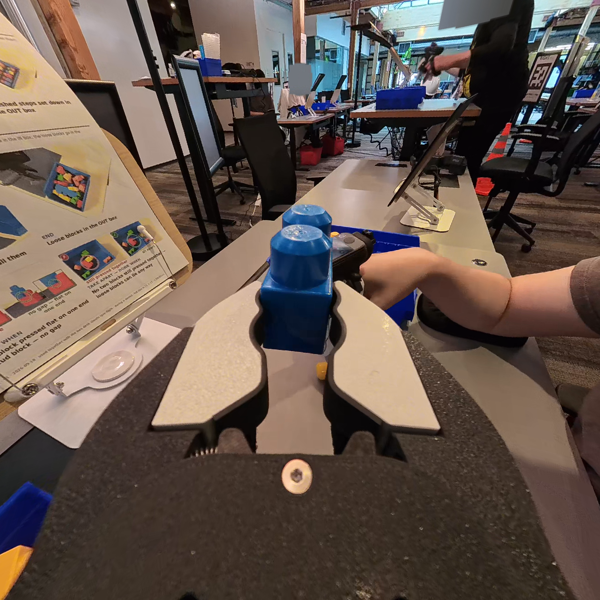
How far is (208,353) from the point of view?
8.2 centimetres

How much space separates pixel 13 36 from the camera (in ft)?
0.929

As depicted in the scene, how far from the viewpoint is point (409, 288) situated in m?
0.348

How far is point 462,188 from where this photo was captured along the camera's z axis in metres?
1.233

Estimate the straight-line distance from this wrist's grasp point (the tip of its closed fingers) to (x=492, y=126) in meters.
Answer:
2.216

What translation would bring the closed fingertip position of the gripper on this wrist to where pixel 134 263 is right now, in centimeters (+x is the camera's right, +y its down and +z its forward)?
(-23.2, -4.3, 20.9)

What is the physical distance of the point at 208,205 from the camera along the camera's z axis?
2.578m

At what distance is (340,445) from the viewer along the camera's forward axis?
332mm

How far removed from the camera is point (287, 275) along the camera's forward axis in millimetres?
105

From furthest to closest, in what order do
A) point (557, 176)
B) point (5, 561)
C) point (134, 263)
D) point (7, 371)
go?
point (557, 176) → point (134, 263) → point (7, 371) → point (5, 561)

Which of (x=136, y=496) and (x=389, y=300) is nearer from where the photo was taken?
(x=136, y=496)

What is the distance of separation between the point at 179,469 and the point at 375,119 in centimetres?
217.3

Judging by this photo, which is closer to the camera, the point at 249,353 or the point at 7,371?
the point at 249,353

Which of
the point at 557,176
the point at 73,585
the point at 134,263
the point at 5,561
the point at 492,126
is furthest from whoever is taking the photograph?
the point at 557,176

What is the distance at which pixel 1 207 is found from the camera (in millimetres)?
252

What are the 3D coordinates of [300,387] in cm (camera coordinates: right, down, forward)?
(0.1, 13.9, 40.0)

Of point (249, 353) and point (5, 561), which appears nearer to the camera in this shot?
point (249, 353)

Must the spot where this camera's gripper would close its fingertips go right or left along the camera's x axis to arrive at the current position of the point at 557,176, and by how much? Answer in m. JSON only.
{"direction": "right", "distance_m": 1.778}

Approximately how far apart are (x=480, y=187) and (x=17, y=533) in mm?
3944

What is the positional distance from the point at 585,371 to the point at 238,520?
182.3 centimetres

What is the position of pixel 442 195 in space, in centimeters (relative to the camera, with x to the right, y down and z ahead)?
(66.1, -48.3, 116.4)

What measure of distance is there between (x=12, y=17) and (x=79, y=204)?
4782 mm

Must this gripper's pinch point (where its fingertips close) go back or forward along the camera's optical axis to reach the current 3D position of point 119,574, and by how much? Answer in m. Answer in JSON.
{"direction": "back", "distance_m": 0.106}

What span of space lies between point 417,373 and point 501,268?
0.736 m

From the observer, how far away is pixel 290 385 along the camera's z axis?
403 mm

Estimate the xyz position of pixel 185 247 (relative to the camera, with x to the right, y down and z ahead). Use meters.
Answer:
(-0.194, -0.088, 0.427)

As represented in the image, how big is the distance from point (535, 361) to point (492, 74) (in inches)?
74.33
